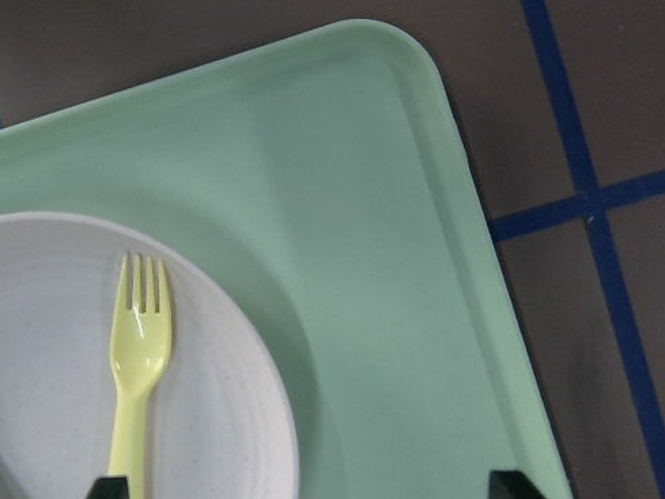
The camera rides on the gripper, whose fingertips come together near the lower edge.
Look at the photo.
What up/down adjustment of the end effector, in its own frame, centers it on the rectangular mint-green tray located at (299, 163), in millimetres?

89mm up

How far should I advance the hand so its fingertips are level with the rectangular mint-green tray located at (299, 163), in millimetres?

118mm

